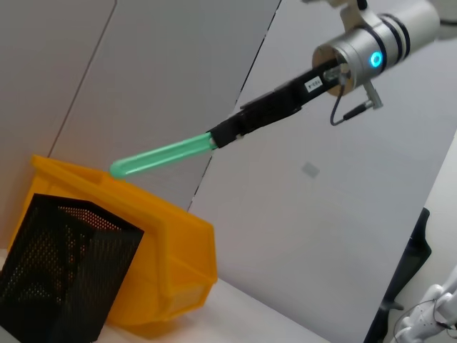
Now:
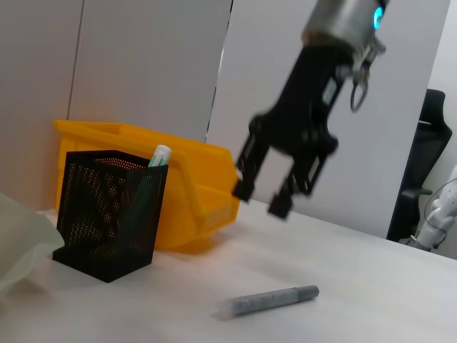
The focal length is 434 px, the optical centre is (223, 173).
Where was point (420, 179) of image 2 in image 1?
[395, 292]
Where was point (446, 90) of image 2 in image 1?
[432, 210]
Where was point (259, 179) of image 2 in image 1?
[236, 262]
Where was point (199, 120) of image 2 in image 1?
[187, 187]
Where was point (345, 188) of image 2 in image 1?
[324, 290]
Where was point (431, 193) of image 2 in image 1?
[403, 309]
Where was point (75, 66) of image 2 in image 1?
[72, 105]
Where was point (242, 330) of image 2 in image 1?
out of view
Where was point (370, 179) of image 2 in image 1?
[352, 286]
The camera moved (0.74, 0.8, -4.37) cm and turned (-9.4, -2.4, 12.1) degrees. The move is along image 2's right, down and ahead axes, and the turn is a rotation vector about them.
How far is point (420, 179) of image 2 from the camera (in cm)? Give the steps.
In image 1: (395, 292)
Lens distortion: small
With the camera's turn undone = (395, 292) rotated by (9.4, 2.4, -12.1) degrees = (426, 180)
Shift in x = 426 - 420 = 6 px, too small to triangulate
Estimated depth ≈ 246.1 cm
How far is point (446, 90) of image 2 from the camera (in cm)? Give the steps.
In image 1: (432, 210)
Lens distortion: small
With the camera's turn undone = (432, 210) rotated by (9.4, 2.4, -12.1) degrees = (452, 91)
Shift in x = 452 - 446 = 6 px, too small to triangulate
Estimated depth ≈ 240.8 cm
